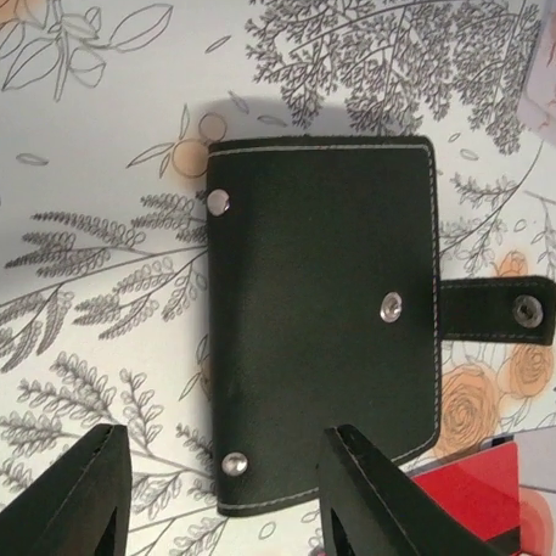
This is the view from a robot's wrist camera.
After a quarter turn to the left, which edge would the red card near (471, 486) be closer to, the top or bottom?
Top.
Want the red card near (471, 486) closer to the image centre? Push it from which side, left or right?
Right.
